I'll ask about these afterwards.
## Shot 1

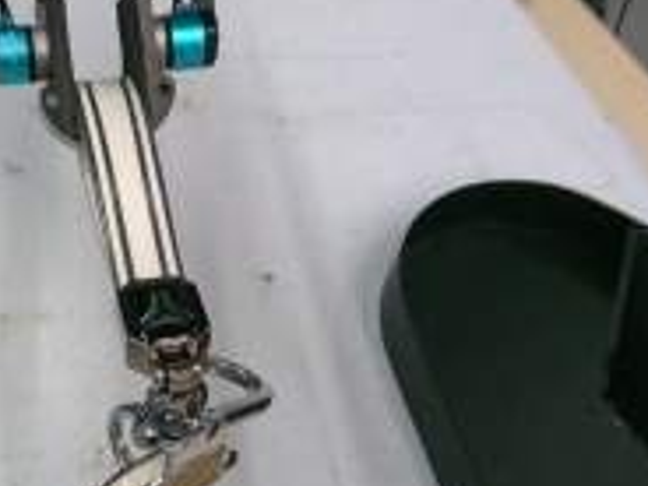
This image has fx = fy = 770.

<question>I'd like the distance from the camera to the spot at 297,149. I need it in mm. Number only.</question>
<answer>424</answer>
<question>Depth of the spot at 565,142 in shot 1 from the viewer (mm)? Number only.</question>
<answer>486</answer>
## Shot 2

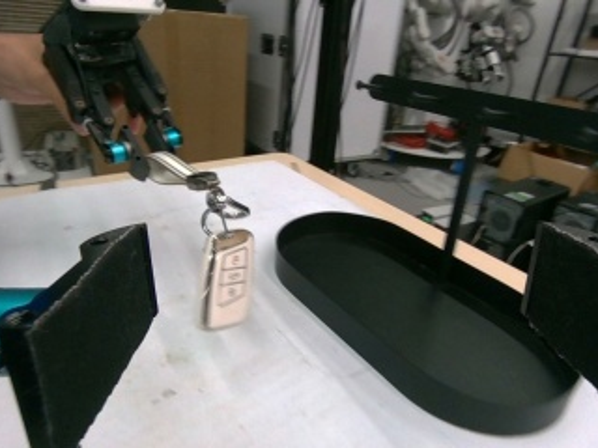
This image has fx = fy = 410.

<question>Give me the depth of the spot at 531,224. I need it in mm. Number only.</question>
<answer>1594</answer>
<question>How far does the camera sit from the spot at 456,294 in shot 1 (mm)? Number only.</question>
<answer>376</answer>
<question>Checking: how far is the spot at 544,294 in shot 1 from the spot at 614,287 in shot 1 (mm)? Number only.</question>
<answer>39</answer>
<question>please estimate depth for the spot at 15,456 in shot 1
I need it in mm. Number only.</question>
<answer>267</answer>
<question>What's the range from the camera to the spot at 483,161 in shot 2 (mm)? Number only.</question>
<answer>3128</answer>
